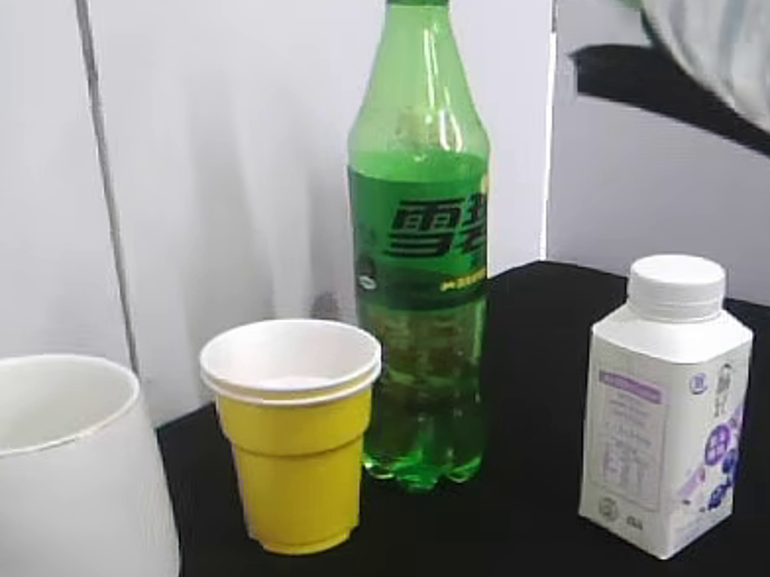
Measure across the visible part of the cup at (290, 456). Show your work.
Real size ≈ 10.3 cm
Edge pixels: (290, 318), (290, 554)
Size in the image = 554 - 318 = 236 px
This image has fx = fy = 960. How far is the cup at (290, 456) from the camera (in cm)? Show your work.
Depth = focal length · real size / size in the image = 960 · 10.3 / 236 = 41.9 cm
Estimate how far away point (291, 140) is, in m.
0.543
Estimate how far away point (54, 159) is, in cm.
42.5
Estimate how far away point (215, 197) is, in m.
0.506
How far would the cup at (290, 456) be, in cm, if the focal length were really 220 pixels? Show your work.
Depth = focal length · real size / size in the image = 220 · 10.3 / 236 = 9.6 cm
